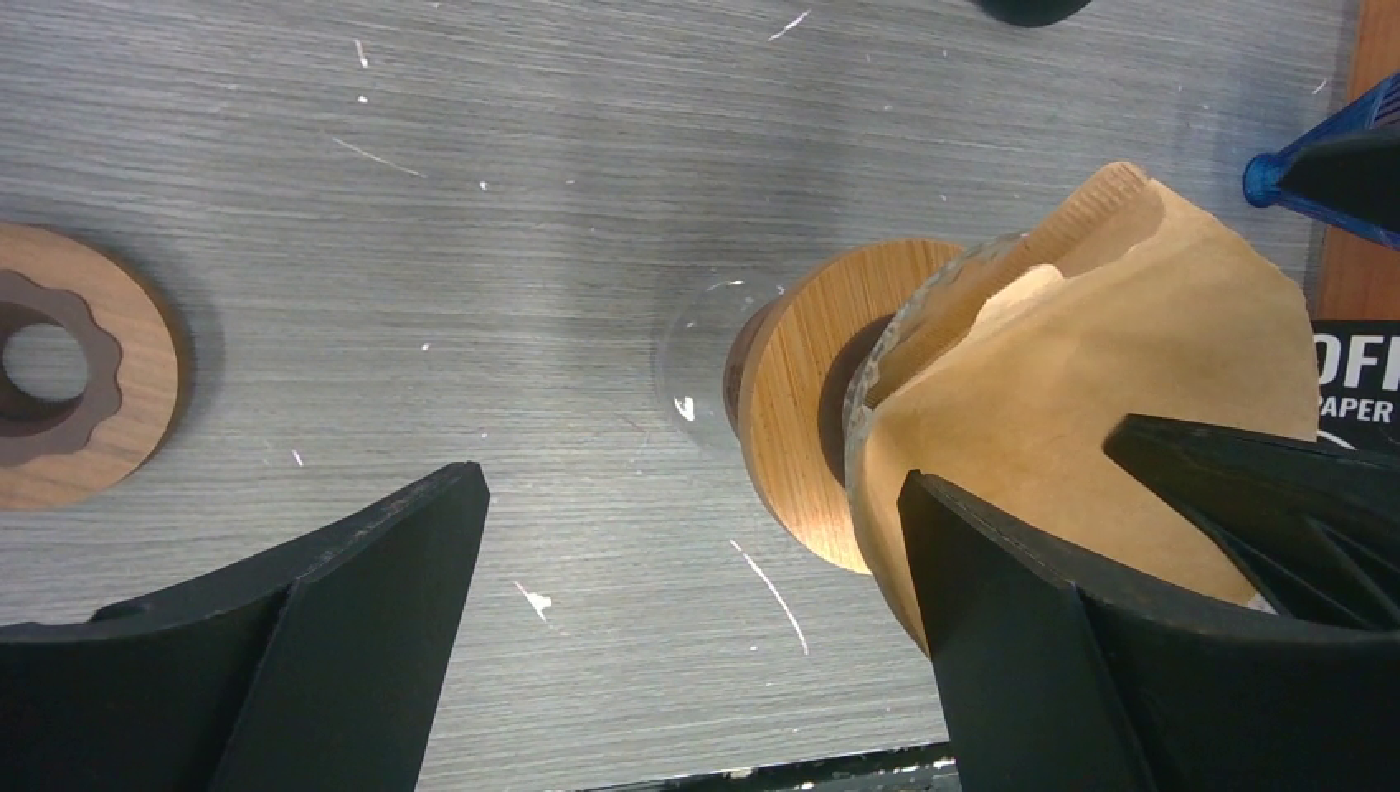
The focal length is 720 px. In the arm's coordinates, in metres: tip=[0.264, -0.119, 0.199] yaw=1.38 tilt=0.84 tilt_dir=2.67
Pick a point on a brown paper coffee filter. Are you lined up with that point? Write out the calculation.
Brown paper coffee filter: at (1169, 330)
Spot straight below the gripper: (575, 409)
Gap right in the image ≈ 0.083 m
Gap up in the image ≈ 0.032 m
Image right, in the arm's axes = (cos(yaw), sin(yaw)) = (cos(1.38), sin(1.38)) = (0.190, 0.982)
Image up, in the arm's axes = (-sin(yaw), cos(yaw)) = (-0.982, 0.190)
Move = gap right * image right + gap up * image up = 0.083 * (0.190, 0.982) + 0.032 * (-0.982, 0.190) = (-0.016, 0.088) m
Goal = tip + move = (0.264, -0.119) + (-0.016, 0.088) = (0.248, -0.031) m
Distance to move = sqrt((-0.016)^2 + 0.088^2) = 0.089 m
Lined up (within 0.02 m)? 0.089 >= 0.02, so no
